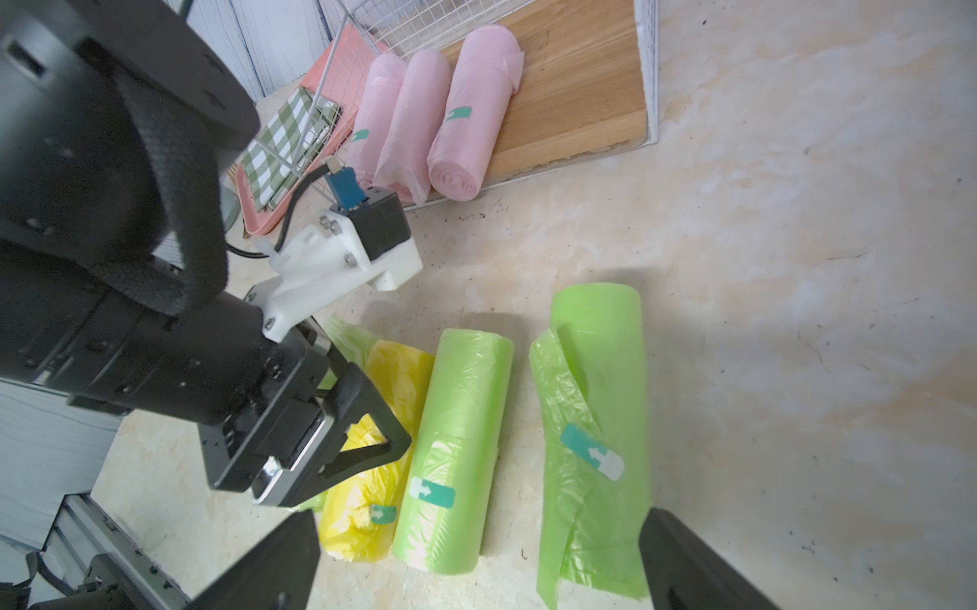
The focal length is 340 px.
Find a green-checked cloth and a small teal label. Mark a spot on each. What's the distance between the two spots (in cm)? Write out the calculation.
Green-checked cloth: at (296, 132), depth ~ 49.5 cm
Small teal label: at (435, 494), depth ~ 18.7 cm
Gap across the image ~ 42.2 cm
Depth gap = 49.5 - 18.7 = 30.8 cm
Distance = sqrt(gap across the image**2 + depth gap**2) = sqrt(42.2**2 + 30.8**2) = 52.2 cm
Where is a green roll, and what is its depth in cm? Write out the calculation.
Location: (453, 466)
Opposite edges: (415, 443), (495, 459)
Apparent span = sqrt((495 - 415)**2 + (459 - 443)**2) = 82 px
Actual span ~ 4.8 cm
Depth = focal length * actual span / apparent span = 340 * 4.8 / 82 = 19.9 cm
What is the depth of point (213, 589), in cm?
6.3
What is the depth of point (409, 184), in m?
0.282
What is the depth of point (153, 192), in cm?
9.3
